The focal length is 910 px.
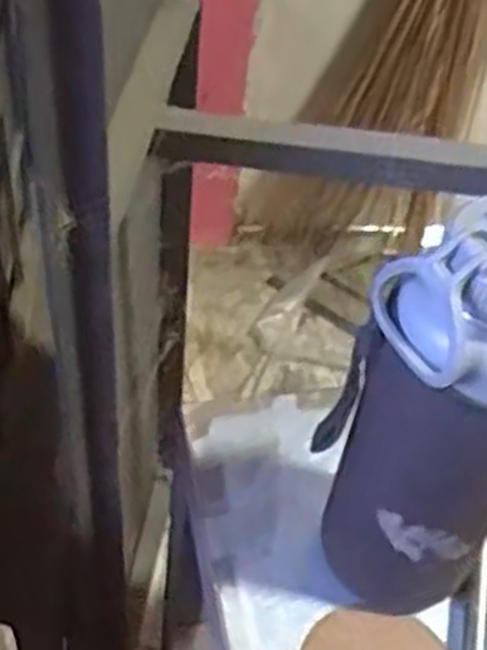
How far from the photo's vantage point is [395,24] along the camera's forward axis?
1.199 m

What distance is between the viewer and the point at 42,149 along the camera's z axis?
1.516 feet

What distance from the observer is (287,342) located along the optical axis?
4.549ft

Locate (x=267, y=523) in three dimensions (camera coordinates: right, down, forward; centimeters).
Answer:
(1.5, 13.4, 62.2)

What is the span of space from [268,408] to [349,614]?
0.158 metres

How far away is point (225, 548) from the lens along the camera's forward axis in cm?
60.9

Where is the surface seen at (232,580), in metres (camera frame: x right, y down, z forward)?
(-0.008, 0.167, 0.598)

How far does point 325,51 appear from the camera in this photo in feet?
4.256

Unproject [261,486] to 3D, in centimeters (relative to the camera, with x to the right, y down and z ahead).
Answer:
(1.1, 11.3, 64.0)

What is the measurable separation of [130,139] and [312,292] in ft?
2.751

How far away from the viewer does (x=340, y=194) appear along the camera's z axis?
57.94 inches

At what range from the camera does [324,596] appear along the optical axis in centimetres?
59.5

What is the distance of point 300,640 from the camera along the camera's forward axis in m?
0.572

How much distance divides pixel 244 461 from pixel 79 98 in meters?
0.305

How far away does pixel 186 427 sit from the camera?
2.189ft

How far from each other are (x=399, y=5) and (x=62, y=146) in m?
0.830
